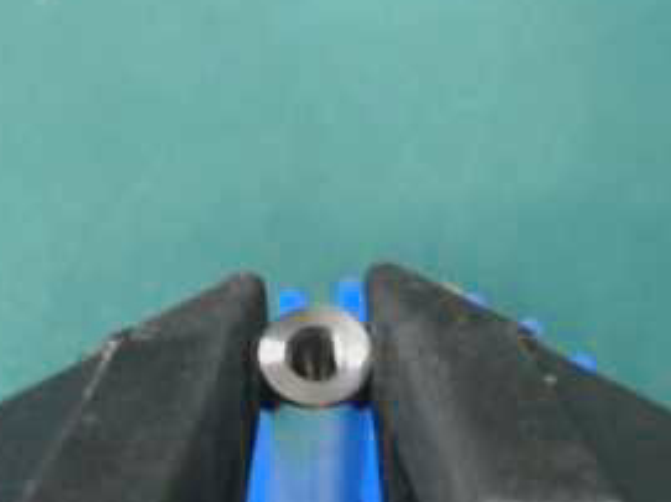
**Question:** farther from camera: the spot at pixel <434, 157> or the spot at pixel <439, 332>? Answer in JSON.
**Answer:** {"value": "spot at pixel <434, 157>"}

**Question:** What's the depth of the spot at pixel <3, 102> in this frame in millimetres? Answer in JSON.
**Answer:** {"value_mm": 245}

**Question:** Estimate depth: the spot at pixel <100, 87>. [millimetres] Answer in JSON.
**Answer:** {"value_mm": 247}

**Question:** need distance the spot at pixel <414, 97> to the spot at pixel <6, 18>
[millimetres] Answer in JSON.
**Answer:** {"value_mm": 65}

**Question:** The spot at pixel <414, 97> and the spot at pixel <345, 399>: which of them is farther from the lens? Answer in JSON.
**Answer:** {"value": "spot at pixel <414, 97>"}

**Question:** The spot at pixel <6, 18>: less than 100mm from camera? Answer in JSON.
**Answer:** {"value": false}

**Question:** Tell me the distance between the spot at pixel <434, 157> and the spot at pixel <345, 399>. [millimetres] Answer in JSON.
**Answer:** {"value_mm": 96}

